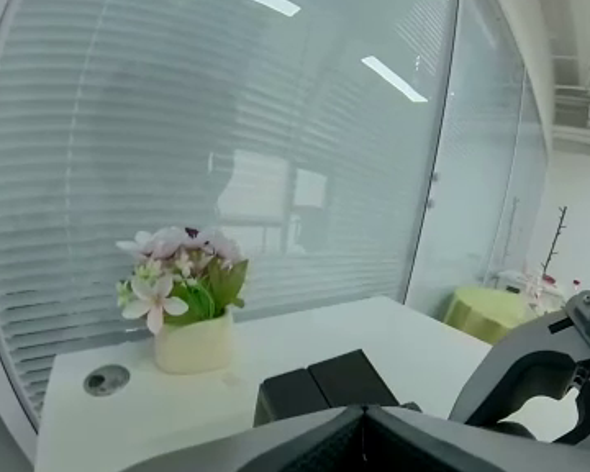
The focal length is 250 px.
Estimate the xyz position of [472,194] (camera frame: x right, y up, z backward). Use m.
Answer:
(0.790, 0.226, -0.953)

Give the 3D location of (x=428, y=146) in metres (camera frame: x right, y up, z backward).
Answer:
(0.416, 0.310, -0.728)

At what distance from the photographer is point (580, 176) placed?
1.61 metres

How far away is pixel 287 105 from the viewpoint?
49.0cm

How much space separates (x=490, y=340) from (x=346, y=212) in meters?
0.75

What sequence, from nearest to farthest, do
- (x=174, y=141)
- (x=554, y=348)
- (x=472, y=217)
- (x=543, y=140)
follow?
1. (x=554, y=348)
2. (x=174, y=141)
3. (x=472, y=217)
4. (x=543, y=140)

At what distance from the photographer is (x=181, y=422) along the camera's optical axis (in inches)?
9.33

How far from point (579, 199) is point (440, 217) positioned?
2623 millimetres

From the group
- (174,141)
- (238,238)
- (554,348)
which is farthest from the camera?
(238,238)

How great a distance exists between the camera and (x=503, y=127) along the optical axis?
41.60 inches

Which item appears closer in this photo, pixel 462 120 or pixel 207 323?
pixel 207 323

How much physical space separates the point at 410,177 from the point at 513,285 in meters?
1.51

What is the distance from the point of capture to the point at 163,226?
42.1 centimetres

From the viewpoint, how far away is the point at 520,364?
0.09 meters

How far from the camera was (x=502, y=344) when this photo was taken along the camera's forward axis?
108 millimetres

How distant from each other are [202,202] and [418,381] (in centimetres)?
47.7

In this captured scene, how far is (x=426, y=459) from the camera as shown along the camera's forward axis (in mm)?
45

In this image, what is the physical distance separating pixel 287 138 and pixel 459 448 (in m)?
0.53

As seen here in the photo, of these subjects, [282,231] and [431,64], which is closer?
[282,231]

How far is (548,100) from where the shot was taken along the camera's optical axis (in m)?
1.52

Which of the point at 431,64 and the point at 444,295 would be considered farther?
the point at 444,295

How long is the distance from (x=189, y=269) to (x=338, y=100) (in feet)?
1.55

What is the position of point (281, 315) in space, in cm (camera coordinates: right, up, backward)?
(-3.5, -17.3, -53.5)
